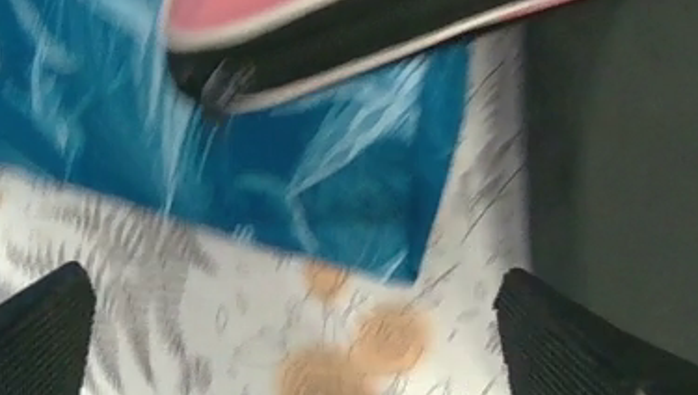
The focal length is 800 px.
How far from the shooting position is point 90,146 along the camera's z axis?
0.333 m

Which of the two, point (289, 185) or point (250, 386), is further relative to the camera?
point (250, 386)

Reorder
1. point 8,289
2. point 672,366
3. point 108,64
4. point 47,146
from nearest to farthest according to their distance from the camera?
point 672,366 → point 108,64 → point 47,146 → point 8,289

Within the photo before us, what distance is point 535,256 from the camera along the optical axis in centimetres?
28.4

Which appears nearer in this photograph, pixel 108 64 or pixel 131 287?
pixel 108 64

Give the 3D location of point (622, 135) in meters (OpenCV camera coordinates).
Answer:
(0.086, -0.020, 0.257)

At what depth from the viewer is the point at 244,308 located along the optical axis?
35.7cm

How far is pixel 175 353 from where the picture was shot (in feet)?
1.213

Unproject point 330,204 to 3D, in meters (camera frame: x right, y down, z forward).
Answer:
(-0.008, 0.002, 0.318)

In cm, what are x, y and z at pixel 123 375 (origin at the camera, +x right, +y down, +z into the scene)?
(-10.8, 8.5, 37.9)

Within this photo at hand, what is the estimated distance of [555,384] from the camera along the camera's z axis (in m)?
0.119

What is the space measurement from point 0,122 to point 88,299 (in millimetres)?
228

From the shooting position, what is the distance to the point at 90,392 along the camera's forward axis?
1.267 feet

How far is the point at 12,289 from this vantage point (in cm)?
39.3

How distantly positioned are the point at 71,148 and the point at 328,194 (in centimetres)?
11.4

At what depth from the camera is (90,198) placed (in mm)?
372

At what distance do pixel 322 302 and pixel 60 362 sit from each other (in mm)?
222

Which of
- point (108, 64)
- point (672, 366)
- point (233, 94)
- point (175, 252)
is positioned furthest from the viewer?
point (175, 252)

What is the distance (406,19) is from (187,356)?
23.0 centimetres

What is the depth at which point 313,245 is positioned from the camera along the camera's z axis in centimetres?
32.2

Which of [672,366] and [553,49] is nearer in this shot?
[672,366]

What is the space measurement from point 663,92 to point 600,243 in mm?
53

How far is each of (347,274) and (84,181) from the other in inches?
4.78
